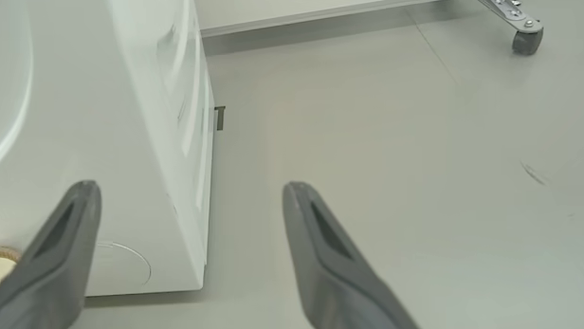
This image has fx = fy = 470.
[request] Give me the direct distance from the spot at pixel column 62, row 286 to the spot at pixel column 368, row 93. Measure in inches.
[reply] 36.9 in
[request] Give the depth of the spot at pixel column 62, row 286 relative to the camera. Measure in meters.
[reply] 0.076 m
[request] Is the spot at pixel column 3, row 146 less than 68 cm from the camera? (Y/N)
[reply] Y
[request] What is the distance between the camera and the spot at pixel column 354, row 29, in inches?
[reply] 47.2 in
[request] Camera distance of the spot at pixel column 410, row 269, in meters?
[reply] 0.643 m
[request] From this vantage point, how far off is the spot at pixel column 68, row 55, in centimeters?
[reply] 35.5 cm
